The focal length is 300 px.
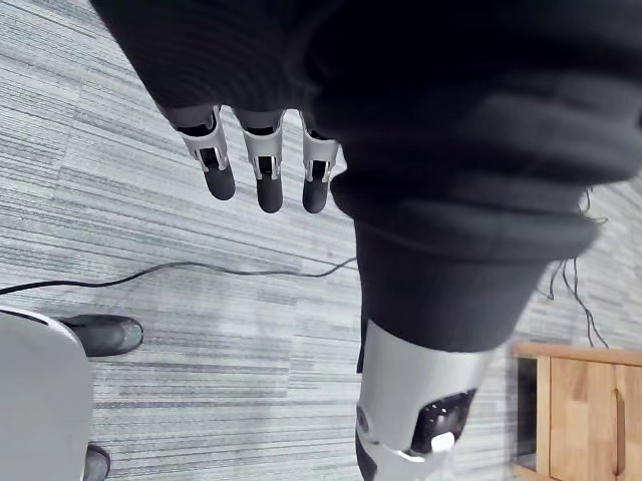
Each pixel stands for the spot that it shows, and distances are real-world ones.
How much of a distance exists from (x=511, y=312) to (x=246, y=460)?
27.13 inches

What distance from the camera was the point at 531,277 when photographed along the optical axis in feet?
0.220

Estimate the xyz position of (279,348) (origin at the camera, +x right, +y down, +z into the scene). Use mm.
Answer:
(-107, 209, 645)

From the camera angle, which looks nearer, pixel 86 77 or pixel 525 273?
pixel 525 273

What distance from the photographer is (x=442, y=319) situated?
0.063 meters

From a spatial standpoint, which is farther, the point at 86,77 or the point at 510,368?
the point at 510,368

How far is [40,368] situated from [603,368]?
46.56 inches

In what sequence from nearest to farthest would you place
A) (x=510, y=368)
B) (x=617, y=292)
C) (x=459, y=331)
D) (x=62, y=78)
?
1. (x=459, y=331)
2. (x=62, y=78)
3. (x=510, y=368)
4. (x=617, y=292)

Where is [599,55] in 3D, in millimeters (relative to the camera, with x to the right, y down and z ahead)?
(38, -28, 43)

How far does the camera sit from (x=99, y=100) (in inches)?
21.28

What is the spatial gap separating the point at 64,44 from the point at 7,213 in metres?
0.312

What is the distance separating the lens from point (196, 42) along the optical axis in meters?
0.063

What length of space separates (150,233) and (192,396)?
307mm

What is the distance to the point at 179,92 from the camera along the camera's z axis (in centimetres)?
8.3

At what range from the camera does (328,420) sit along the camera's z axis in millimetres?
683

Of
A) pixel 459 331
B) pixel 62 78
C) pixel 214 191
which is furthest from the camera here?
pixel 62 78

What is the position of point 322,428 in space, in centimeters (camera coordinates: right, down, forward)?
(-1.6, 39.6, 67.4)

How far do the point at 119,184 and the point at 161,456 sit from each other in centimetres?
48.2

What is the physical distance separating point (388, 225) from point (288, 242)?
62.6 cm

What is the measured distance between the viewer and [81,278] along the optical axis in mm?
503

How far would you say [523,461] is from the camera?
984 mm

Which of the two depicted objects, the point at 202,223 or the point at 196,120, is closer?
the point at 196,120

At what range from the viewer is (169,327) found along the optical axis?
1.812ft
